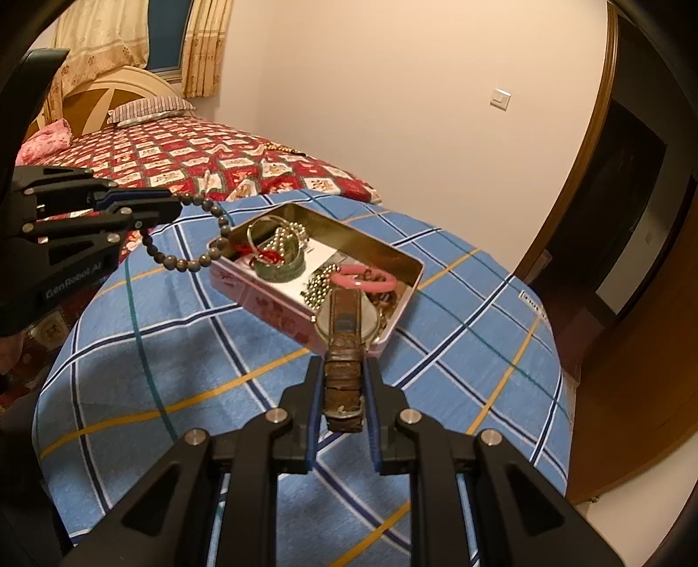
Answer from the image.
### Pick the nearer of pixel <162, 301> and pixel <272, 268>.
Pixel <162, 301>

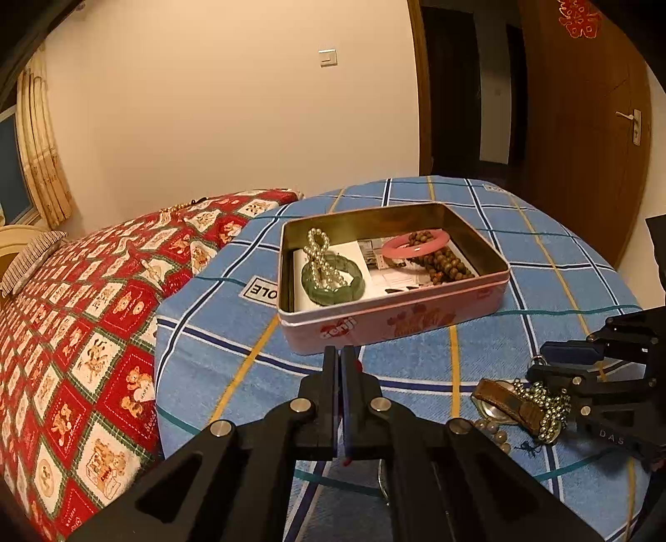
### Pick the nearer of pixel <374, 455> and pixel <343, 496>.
Pixel <374, 455>

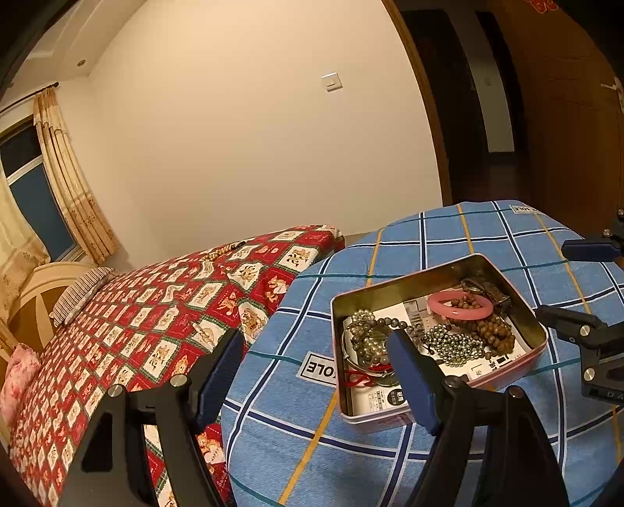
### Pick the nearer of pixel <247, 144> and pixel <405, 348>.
Pixel <405, 348>

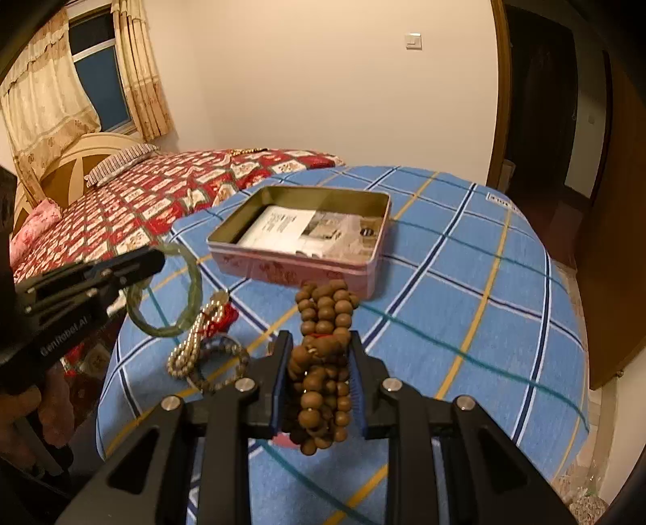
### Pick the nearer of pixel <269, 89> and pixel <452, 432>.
Pixel <452, 432>

